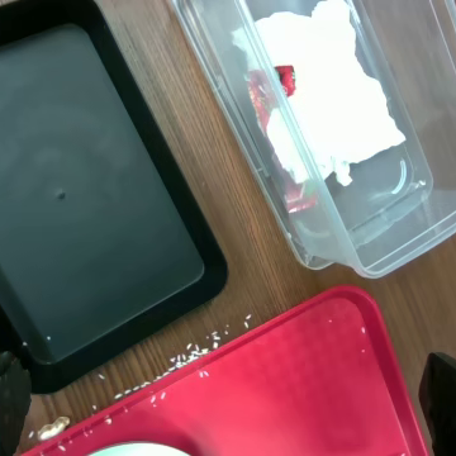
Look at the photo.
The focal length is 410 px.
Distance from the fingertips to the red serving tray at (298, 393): thirty-six centimetres.
